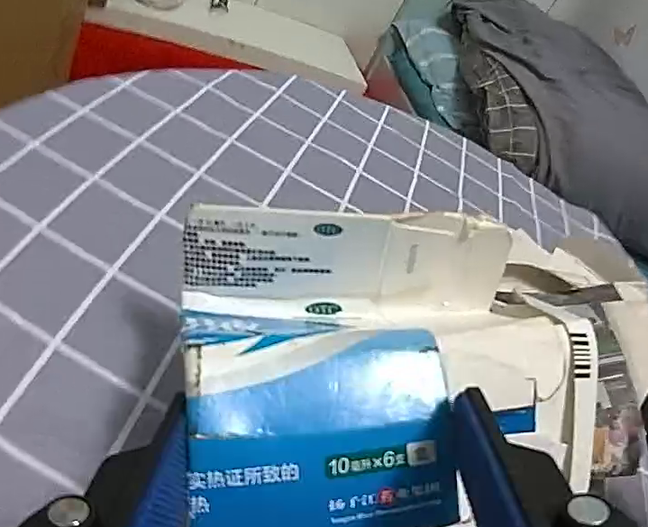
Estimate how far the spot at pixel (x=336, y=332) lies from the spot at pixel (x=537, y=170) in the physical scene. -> 102 cm
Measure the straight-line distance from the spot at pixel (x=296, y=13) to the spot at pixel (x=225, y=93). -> 125 cm
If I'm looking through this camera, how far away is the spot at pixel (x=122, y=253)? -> 19 cm
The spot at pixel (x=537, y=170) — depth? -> 103 cm
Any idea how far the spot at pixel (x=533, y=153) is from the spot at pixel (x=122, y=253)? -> 99 cm
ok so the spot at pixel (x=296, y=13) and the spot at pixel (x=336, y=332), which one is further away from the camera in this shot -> the spot at pixel (x=296, y=13)
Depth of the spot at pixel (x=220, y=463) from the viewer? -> 10 cm
